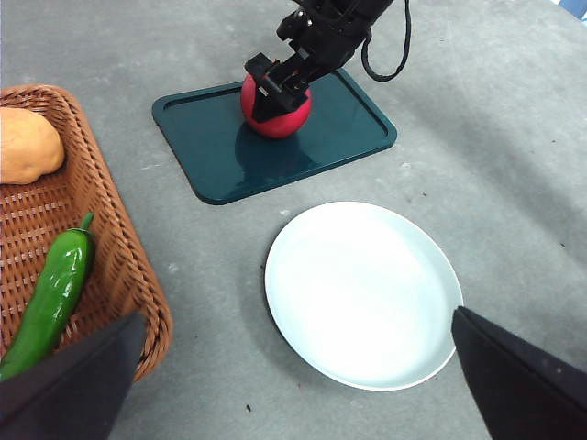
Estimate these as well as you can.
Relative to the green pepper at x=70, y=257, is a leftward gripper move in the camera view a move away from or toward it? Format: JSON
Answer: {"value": "toward"}
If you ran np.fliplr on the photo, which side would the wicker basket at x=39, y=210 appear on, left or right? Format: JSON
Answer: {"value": "right"}
